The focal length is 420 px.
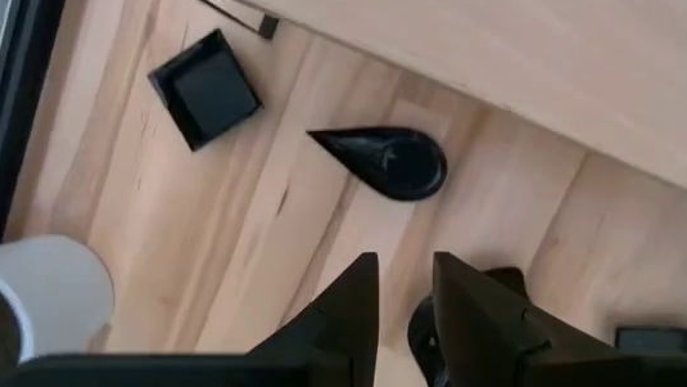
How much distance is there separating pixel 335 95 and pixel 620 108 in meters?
0.196

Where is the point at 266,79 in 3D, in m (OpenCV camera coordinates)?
(-0.055, -0.081, 0.302)

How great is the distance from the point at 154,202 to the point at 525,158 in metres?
0.276

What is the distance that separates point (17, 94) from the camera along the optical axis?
12.42 inches

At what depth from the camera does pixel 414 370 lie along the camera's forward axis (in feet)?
1.024

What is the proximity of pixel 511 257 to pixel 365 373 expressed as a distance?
244 mm

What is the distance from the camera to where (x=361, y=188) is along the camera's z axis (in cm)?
30.1

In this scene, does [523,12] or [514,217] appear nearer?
[523,12]

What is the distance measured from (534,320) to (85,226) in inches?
14.16

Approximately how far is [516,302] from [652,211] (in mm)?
270

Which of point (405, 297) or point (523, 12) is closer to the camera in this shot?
point (523, 12)

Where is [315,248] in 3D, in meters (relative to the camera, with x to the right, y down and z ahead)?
(-0.021, 0.041, 0.312)

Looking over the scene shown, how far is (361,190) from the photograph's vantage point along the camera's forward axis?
0.990 feet

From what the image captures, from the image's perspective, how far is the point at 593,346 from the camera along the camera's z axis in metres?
0.059

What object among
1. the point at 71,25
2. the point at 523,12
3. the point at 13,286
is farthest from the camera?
the point at 71,25

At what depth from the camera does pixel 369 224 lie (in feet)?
0.997

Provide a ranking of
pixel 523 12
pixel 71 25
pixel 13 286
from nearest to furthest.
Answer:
pixel 523 12 < pixel 13 286 < pixel 71 25

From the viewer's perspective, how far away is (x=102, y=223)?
0.336 meters

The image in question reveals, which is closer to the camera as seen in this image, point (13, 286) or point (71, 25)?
point (13, 286)

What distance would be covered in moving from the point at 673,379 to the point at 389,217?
0.269 m

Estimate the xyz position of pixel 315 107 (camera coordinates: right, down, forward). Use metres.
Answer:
(-0.020, -0.061, 0.299)

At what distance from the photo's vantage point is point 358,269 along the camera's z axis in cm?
9.2

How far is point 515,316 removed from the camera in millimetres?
68
